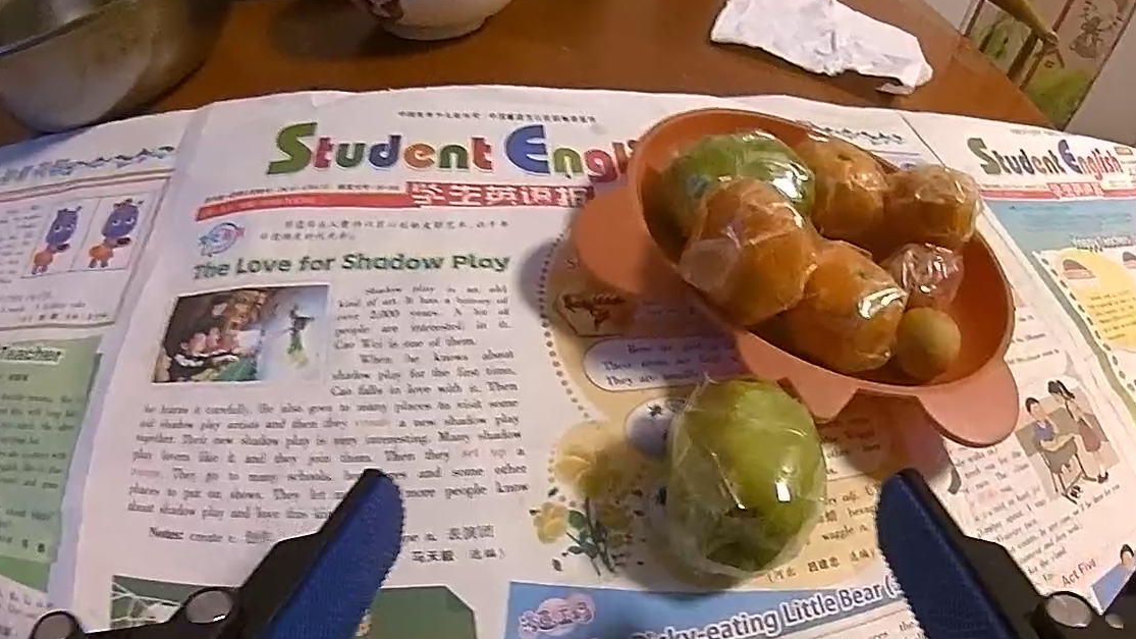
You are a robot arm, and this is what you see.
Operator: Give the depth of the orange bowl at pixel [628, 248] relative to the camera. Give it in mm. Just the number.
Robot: 191
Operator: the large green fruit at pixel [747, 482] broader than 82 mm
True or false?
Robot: false
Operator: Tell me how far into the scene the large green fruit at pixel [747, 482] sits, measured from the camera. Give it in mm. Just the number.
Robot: 135
